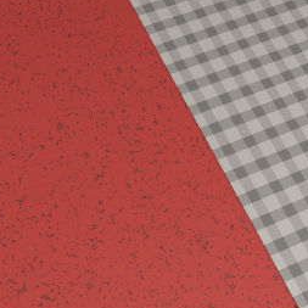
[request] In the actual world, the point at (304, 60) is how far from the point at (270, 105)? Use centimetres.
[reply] approx. 3.3 centimetres
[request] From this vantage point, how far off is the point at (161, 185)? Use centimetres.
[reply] approx. 27.1 centimetres
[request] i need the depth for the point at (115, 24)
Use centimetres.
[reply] approx. 29.9 centimetres
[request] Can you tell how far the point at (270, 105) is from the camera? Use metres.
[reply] approx. 0.299 metres
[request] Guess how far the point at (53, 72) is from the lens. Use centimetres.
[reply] approx. 28.2 centimetres
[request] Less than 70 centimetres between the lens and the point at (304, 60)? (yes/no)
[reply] yes
